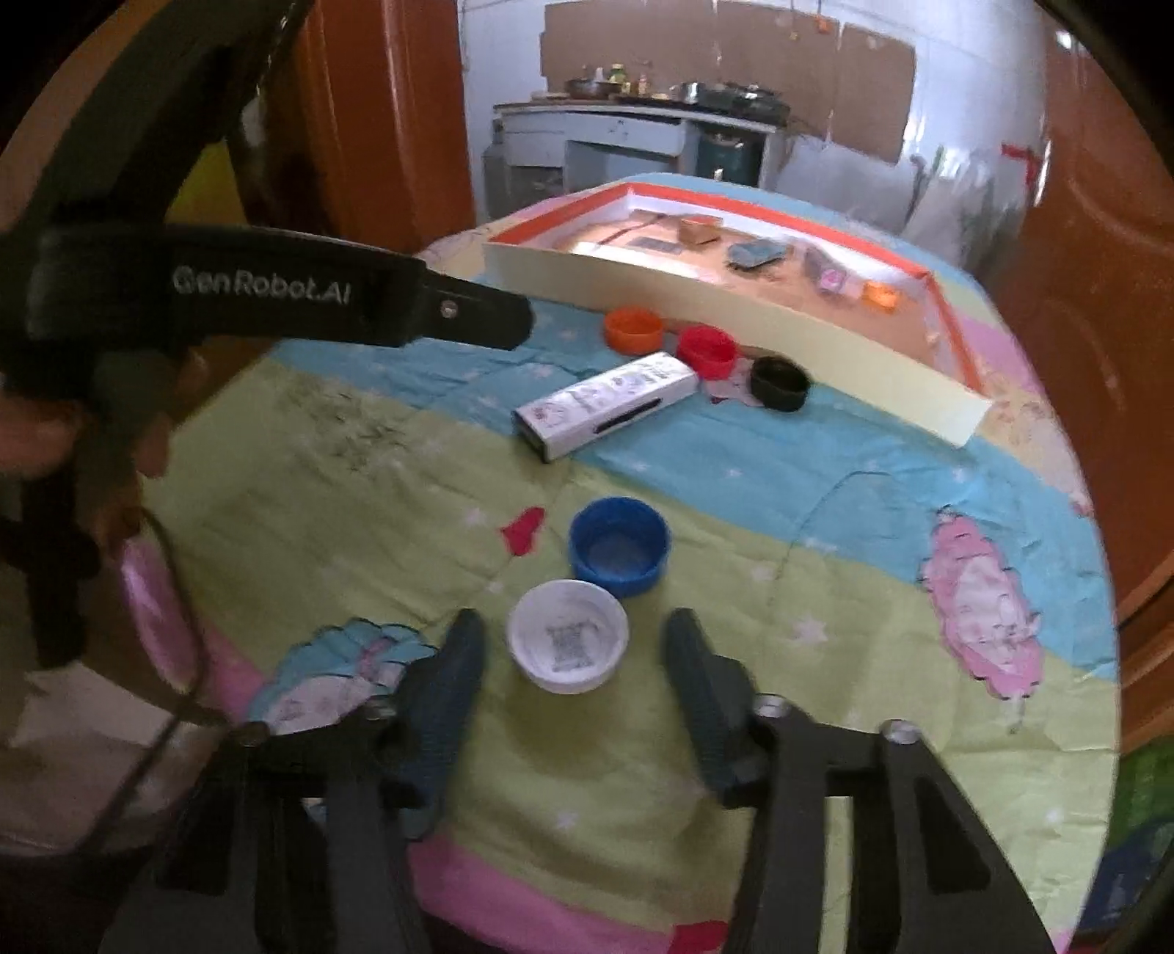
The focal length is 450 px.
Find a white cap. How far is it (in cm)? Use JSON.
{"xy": [567, 634], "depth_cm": 12.4}
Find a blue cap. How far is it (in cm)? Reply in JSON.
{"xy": [619, 546], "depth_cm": 14.3}
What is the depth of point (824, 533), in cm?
14.6
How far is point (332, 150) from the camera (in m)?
0.212
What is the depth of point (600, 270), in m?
0.220
